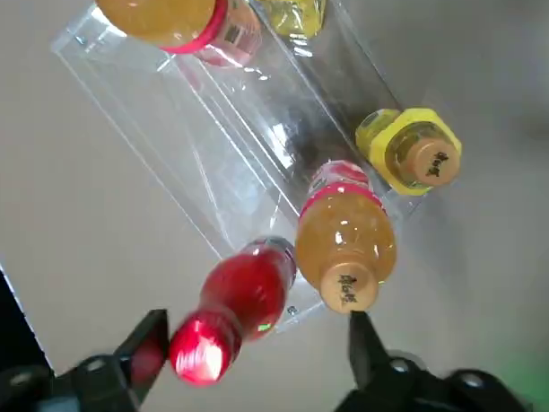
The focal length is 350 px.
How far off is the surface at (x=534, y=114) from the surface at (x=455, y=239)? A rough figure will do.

about 17 cm

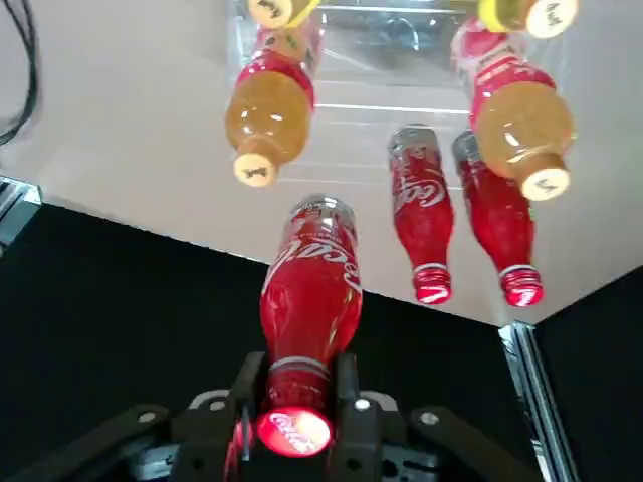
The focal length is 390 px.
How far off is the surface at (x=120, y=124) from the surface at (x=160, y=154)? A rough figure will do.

about 7 cm

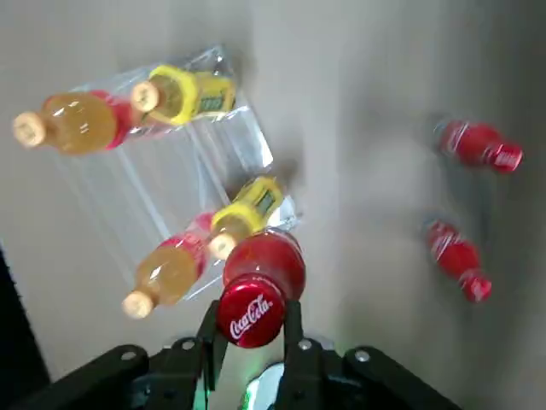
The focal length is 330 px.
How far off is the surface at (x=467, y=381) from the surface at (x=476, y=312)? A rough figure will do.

about 16 cm

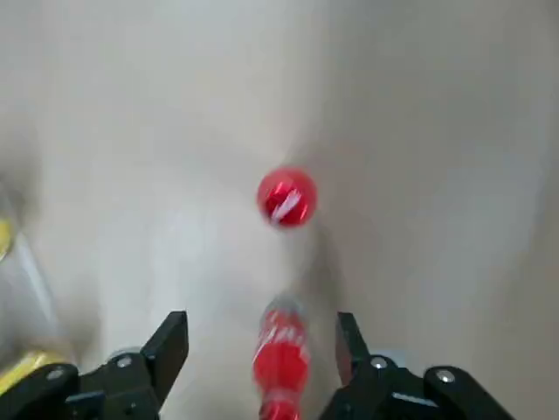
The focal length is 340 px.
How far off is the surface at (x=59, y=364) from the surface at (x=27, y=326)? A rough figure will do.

about 41 cm

